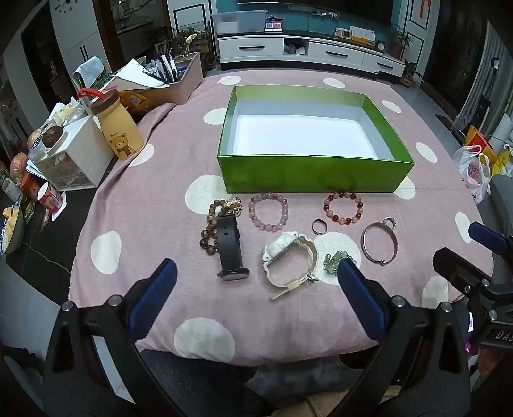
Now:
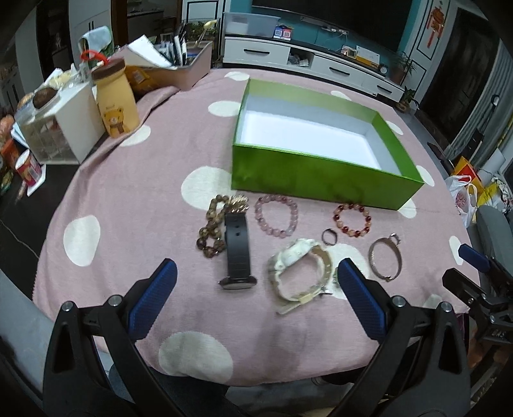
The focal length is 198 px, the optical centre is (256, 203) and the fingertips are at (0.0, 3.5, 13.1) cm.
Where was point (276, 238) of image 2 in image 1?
[269, 233]
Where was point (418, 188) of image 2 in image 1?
[410, 170]
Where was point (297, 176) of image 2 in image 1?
[287, 174]
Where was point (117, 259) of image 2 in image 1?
[137, 264]
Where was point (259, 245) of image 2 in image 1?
[253, 240]
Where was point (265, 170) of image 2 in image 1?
[256, 173]
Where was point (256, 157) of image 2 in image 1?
[247, 162]
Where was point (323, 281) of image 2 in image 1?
[312, 268]
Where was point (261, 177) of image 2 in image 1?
[253, 179]
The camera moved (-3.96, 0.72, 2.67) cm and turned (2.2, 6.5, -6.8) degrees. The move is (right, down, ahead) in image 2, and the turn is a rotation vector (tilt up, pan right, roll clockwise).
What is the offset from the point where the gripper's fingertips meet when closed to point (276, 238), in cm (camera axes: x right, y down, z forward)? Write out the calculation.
Same point in image 1: (269, 233)
Lens distortion: small
With the camera's turn undone = (269, 233) rotated by (-2.2, -6.5, 6.8) degrees = (242, 241)
Shift in x = 242 - 276 = -34 px
Pixels from centre = 242 - 256 = -14 px
Depth = (focal length · move right - pixels from centre · move ahead) / shift = (198 · (-3.96) - (-14) · 2.67) / (-34) = (-784.08 - (-37.38)) / (-34) = -746.7 / (-34) = 22.0 cm
Right of the camera = (x - centre x) · depth / focal length = (276 - 256) · 22.0 / 198 = 2.2 cm
Down from the camera = (y - centre y) · depth / focal length = (238 - 203) · 22.0 / 198 = 3.9 cm
From the fingertips = (right, down, depth) - fingertips = (2.2, 3.9, 22.0) - (0.0, 3.5, 13.1) = (2.2, 0.4, 8.9) cm
Between the fingers? no
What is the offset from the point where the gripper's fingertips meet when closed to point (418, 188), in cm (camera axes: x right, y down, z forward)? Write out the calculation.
Same point in image 1: (410, 170)
Lens distortion: too large to triangulate
Estimated depth ≈ 21.8 cm
Right of the camera ≈ 24.0 cm
Down from the camera ≈ -2.1 cm
From the fingertips = (right, down, depth) - fingertips = (24.0, -2.1, 21.8) - (0.0, 3.5, 13.1) = (24.0, -5.6, 8.7) cm
Between the fingers? no
